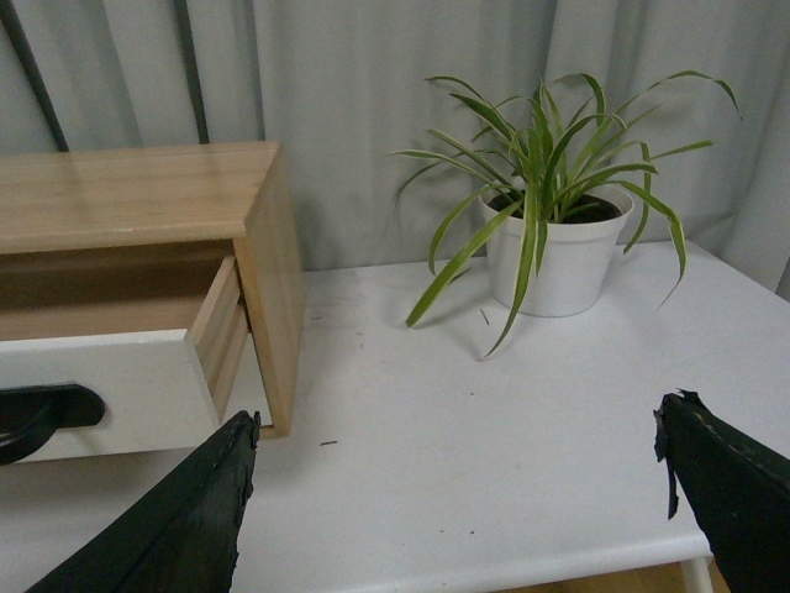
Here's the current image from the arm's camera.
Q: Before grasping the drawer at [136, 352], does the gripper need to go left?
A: yes
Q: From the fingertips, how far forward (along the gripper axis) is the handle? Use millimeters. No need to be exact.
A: 115 mm
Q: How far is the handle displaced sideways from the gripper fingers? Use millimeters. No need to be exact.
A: 176 mm left
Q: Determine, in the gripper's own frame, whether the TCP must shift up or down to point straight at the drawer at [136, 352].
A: down
